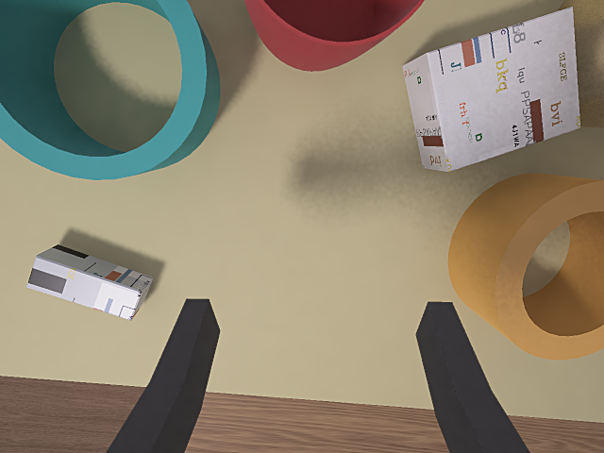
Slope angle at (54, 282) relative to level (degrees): 0
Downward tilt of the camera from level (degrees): 74
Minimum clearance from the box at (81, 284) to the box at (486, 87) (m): 0.184
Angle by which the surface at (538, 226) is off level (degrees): 0
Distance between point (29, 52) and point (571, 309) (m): 0.340
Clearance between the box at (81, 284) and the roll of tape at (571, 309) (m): 0.196
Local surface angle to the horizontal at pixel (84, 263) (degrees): 90
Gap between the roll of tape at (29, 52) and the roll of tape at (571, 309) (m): 0.169
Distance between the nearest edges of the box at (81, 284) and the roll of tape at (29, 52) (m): 0.056
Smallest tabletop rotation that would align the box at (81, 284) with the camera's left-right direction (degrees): 25
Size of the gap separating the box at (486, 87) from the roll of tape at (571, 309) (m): 0.025
